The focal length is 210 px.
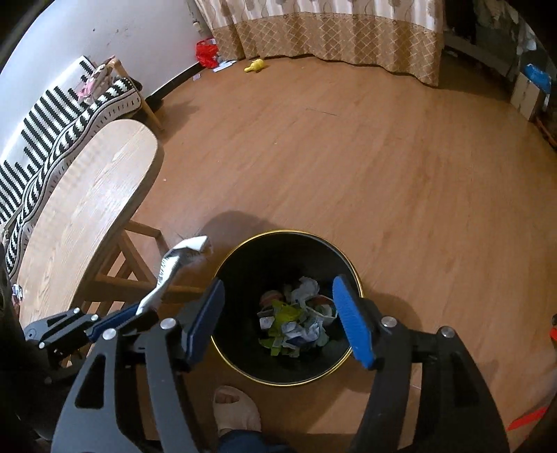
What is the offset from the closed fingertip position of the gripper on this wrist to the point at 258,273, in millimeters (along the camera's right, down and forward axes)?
(-46, 58, 307)

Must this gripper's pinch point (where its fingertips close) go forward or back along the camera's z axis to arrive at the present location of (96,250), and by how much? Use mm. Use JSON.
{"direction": "forward", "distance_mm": 45}

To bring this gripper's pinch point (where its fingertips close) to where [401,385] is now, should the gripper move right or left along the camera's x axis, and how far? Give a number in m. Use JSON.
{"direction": "right", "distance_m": 0.037}

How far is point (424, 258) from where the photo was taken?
50.9cm

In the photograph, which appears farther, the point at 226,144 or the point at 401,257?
the point at 226,144

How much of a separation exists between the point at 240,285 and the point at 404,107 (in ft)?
3.563

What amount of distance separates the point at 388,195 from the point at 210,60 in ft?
6.865

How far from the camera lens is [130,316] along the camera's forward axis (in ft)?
0.416

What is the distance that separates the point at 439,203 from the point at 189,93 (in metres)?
1.845

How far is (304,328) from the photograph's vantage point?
0.446 meters

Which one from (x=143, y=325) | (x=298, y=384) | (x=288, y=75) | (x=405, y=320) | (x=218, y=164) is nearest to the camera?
(x=143, y=325)

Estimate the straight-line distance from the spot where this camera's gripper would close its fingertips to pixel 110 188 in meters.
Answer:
0.260

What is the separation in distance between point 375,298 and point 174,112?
1.652 meters

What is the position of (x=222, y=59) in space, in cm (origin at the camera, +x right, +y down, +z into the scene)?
(-57.2, -168.1, 157.4)

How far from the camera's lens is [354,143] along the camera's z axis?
29.57 inches

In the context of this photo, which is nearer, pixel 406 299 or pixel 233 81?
pixel 406 299

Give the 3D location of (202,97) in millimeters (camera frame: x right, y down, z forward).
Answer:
(-570, -960, 1278)

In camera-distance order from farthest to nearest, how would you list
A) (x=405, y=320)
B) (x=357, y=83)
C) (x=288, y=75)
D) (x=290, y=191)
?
(x=288, y=75) > (x=357, y=83) > (x=290, y=191) > (x=405, y=320)

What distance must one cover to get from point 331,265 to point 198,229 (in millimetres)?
522

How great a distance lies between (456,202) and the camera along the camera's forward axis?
550 mm

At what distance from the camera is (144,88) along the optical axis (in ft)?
4.459

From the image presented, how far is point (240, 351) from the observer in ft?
1.092

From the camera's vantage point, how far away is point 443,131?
2.284 feet

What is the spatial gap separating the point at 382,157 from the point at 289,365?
722 mm

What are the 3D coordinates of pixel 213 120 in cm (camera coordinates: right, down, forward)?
(-37.4, -60.6, 105.2)

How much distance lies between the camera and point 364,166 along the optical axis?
691mm

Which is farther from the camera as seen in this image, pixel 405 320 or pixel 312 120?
pixel 312 120
